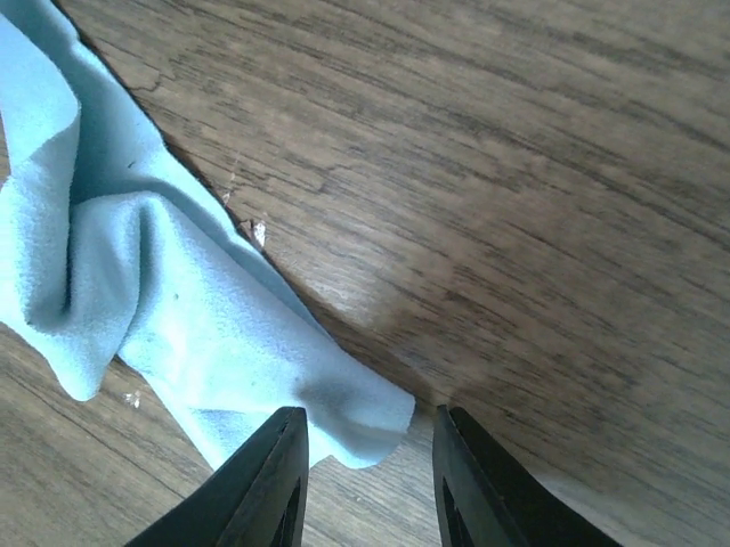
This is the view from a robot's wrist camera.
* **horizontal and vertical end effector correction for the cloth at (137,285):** Left: 54 millimetres, up: 26 millimetres
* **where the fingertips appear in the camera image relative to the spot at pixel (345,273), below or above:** Below
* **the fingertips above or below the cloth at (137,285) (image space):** Below
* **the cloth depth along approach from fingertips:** 18 millimetres
